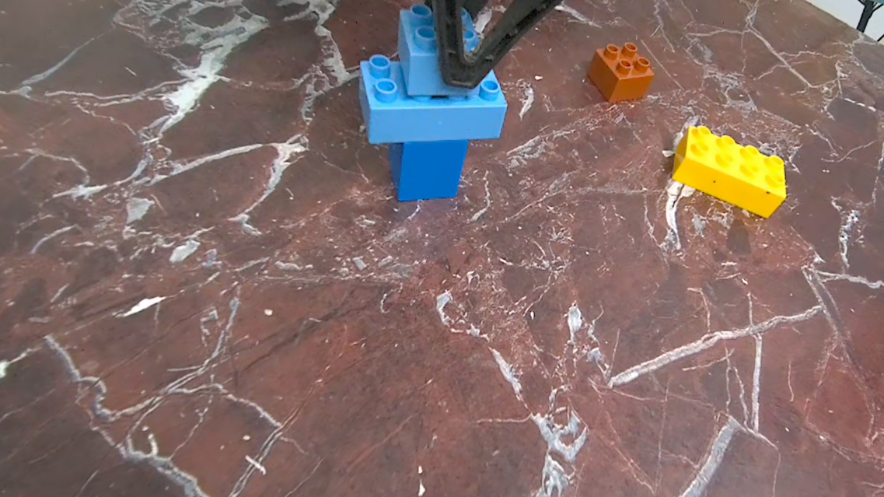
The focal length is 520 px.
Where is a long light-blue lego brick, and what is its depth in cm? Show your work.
Pixel: (400, 117)
Endpoints: (360, 99), (504, 99)
Span in pixels = 504 - 360 = 144 px
True span ≈ 6.5 cm
Distance = focal length · true span / span in pixels = 520 · 6.5 / 144 = 23.5 cm
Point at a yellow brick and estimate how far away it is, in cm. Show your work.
Pixel: (727, 169)
Endpoints: (677, 148), (785, 193)
Span in pixels = √((785 - 677)² + (193 - 148)²) = 117 px
True span ≈ 6.9 cm
Distance = focal length · true span / span in pixels = 520 · 6.9 / 117 = 30.7 cm
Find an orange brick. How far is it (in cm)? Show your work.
Pixel: (618, 69)
Endpoints: (601, 50), (642, 97)
Span in pixels = √((642 - 601)² + (97 - 50)²) = 62 px
True span ≈ 4.2 cm
Distance = focal length · true span / span in pixels = 520 · 4.2 / 62 = 35.2 cm
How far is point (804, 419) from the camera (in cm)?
24.7
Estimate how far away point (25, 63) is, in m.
0.274
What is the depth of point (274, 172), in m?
0.267
